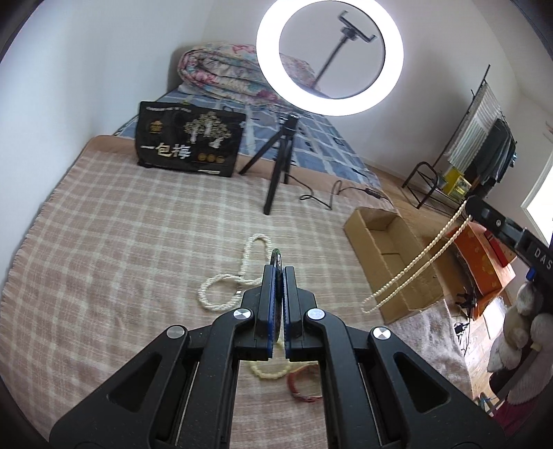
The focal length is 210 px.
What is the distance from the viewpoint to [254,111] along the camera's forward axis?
3.061 ft

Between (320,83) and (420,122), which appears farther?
(420,122)

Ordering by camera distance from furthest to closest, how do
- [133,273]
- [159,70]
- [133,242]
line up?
[159,70]
[133,242]
[133,273]

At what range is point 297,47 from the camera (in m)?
1.14

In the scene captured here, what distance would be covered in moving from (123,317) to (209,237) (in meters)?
0.19

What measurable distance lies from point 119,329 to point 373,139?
2.09 metres

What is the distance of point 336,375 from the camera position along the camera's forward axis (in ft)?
0.15

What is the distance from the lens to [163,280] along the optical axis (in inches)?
10.14

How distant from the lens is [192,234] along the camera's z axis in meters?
0.33

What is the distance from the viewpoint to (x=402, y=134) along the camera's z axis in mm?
1689

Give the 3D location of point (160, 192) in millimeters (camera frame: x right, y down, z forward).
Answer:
(-226, -50, 368)

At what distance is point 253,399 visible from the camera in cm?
18.7

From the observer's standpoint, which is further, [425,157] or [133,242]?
[425,157]

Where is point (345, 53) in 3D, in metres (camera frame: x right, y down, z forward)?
(0.504, -1.224, 1.175)

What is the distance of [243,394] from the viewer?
0.19 m

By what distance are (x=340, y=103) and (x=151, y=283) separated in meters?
0.42

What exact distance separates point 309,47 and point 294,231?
145.4cm
